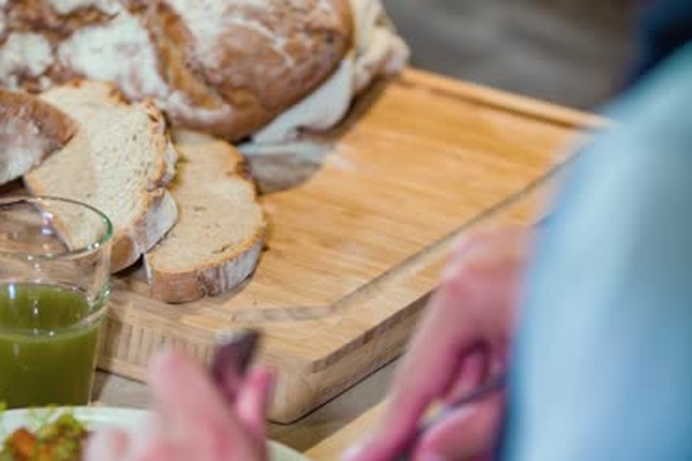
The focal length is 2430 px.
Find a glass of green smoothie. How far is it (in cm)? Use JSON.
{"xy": [34, 299], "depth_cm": 110.9}
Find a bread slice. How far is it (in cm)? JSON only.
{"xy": [112, 165], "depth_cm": 129.5}
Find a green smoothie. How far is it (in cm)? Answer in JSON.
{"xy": [32, 346], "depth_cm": 109.5}
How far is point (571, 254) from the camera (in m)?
0.74
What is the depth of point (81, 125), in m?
1.33
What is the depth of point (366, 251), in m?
1.29
